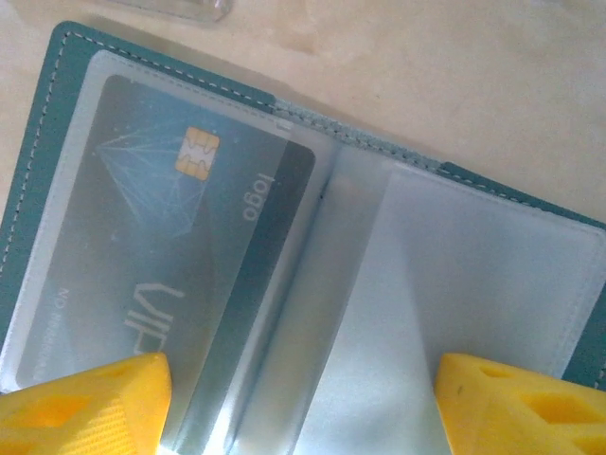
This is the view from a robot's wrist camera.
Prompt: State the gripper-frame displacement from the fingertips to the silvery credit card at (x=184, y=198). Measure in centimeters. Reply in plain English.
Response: Head 2.9 centimeters left, 4.0 centimeters up and 1.6 centimeters forward.

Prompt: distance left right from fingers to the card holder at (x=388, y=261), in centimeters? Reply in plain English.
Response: Close to 1.9 centimeters right.

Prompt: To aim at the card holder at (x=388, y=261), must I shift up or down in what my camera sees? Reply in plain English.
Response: Up.

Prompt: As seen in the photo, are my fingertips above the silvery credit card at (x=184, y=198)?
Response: No.

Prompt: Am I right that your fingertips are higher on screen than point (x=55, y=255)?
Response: No.

